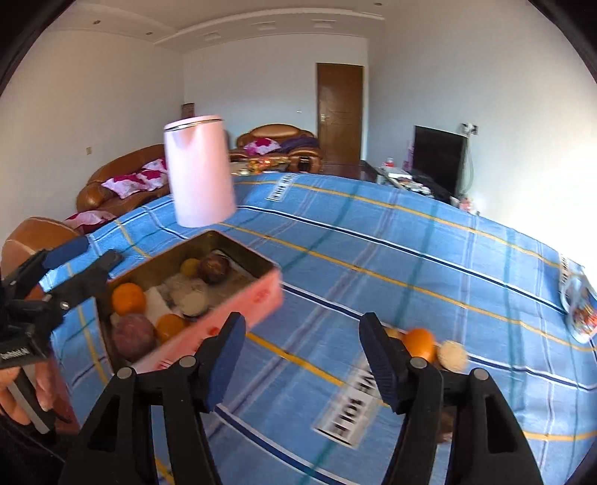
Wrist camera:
How far is the surface at <381, 220> from the surface at <466, 158>? In centimeters, please. Answer: ~145.2 centimeters
From where the camera is, is the surface at <434, 121> the more distant one compared to the surface at <277, 191>? (yes/no) Answer: yes
What's the distance from my viewpoint to the surface at <466, 158>? In centimeters, please. Answer: ~118.7 centimeters
how far away is the surface at <308, 104> from the surface at <434, 121>
In centimeters, please. Answer: ~272.3 centimeters
Compute the depth of the surface at <179, 80> in camera coordinates. In centimeters, please. Answer: ~291.9 centimeters
For this photo, is the surface at <381, 220> or the surface at <355, 438> closer to the camera? Answer: the surface at <355, 438>
What's the z-distance of the surface at <308, 104> from the camera? In centimeters, please. Answer: ~352.0 centimeters
